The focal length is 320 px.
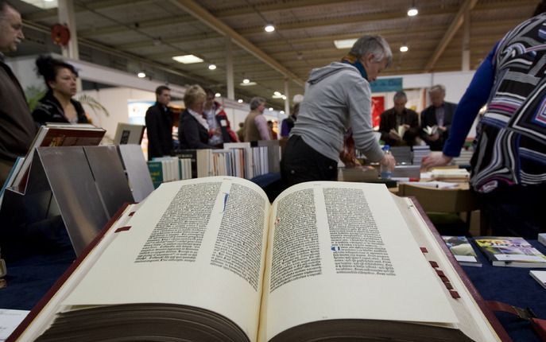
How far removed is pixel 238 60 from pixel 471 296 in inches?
464

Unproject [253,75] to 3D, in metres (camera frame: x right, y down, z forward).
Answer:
(-0.83, -4.16, 14.07)

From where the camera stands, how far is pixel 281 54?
1066 cm

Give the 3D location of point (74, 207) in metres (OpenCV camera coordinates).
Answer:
(-0.43, 0.08, 0.70)

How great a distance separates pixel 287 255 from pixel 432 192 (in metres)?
1.31

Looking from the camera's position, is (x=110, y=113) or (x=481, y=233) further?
(x=110, y=113)

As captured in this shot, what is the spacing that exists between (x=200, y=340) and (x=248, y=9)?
7434 millimetres

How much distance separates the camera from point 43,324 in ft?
1.27

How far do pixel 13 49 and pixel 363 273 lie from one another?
72.0 inches

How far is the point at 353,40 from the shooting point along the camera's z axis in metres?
8.96

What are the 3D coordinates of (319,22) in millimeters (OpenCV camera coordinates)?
(1088, -3500, 7656)

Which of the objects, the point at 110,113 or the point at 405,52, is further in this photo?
the point at 405,52

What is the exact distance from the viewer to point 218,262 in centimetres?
43

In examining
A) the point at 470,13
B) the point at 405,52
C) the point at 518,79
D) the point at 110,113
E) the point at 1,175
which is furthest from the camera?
the point at 405,52

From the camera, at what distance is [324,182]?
67cm

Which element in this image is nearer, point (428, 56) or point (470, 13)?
point (470, 13)

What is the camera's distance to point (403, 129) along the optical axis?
3.64m

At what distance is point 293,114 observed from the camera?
177 inches

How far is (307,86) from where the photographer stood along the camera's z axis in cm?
187

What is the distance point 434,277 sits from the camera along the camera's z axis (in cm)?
42

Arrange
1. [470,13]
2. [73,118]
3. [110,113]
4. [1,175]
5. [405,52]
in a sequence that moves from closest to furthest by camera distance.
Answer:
[1,175], [73,118], [110,113], [470,13], [405,52]

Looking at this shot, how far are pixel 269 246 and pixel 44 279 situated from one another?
491mm

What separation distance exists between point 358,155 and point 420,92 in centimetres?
404
